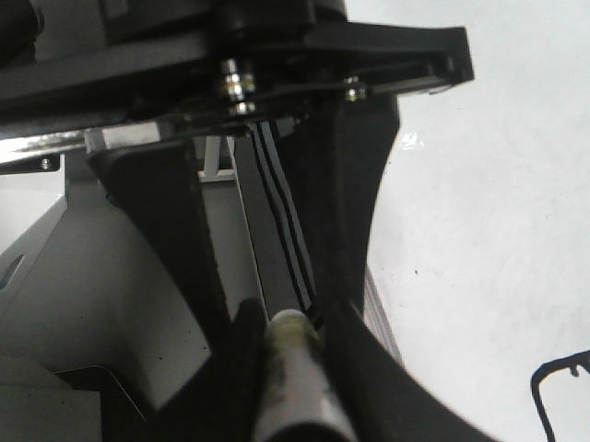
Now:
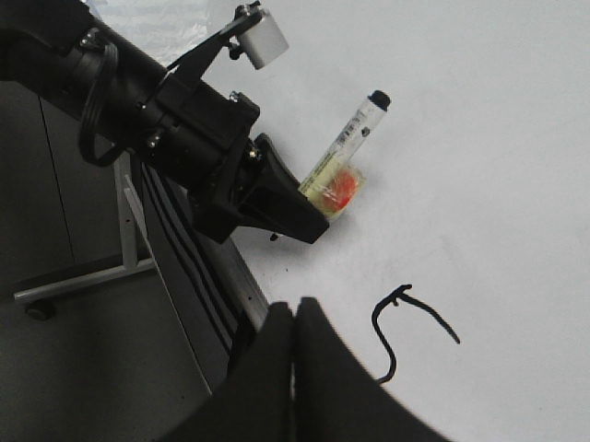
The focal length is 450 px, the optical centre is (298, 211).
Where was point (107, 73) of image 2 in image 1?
moved
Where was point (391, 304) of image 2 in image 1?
[567, 371]
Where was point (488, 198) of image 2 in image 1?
out of view
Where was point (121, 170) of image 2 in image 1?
hidden
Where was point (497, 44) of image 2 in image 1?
out of view
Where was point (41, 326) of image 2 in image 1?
[120, 211]
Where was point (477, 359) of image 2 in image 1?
out of view
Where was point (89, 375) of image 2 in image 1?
[157, 269]
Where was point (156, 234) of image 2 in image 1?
[245, 156]
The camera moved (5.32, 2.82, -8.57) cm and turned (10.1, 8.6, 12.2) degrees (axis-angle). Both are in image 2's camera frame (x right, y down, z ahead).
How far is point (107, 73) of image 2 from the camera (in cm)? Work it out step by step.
In image 1: it moved, so can't triangulate
Depth ≈ 23.2 cm
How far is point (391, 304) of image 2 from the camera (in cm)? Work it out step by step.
In image 1: (567, 371)
Lens distortion: small
With the camera's turn undone = (567, 371) rotated by (-10.1, -8.6, -12.2) degrees = (532, 394)
Parallax in x = 532 - 391 = 141 px
Pixels from centre = 532 - 298 = 234 px
Depth = (focal length × move right - pixels from centre × move ahead) / parallax = (450 × 5.32 - 234 × (-8.57)) / 141 = (2394 - (-2005.38)) / 141 = 4399.38 / 141 = 31.2 cm
